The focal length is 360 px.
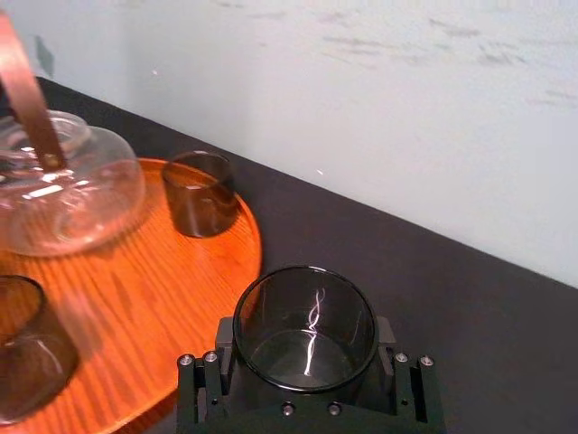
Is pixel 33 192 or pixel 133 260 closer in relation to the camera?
pixel 33 192

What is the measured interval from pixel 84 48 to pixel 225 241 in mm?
501

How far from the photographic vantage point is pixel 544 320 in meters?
0.280

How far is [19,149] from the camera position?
0.278 m

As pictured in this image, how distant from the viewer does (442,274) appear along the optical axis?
0.317 meters

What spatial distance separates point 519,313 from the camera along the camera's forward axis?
285 millimetres

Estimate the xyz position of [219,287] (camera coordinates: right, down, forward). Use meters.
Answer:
(-0.059, 0.054, 0.292)

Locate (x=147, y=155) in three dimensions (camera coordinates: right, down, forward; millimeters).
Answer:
(-195, -92, 481)

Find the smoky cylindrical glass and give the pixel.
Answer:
[305,330]

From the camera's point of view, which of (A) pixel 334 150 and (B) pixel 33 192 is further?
(A) pixel 334 150

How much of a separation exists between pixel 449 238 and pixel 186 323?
10.69 inches

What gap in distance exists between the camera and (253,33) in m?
0.389

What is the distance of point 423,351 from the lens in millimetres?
256

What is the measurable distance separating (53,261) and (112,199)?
0.076 meters

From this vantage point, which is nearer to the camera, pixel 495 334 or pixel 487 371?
pixel 487 371

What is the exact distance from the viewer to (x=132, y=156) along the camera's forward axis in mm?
339

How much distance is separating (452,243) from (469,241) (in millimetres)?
24

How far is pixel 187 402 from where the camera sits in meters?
0.139
